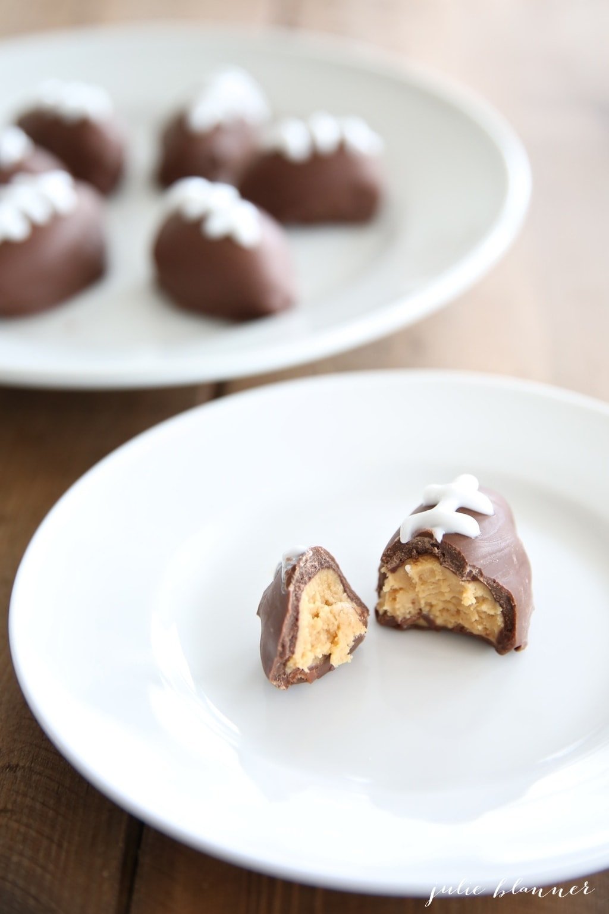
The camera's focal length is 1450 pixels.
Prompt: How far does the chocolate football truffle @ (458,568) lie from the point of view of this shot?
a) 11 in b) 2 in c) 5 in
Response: a

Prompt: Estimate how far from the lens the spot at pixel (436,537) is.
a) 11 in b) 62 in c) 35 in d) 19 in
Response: a

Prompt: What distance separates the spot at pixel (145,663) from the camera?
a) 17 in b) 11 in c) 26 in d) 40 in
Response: b

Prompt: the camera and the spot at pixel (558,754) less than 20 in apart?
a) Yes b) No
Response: a

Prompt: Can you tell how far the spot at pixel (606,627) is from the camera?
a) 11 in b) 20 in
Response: a

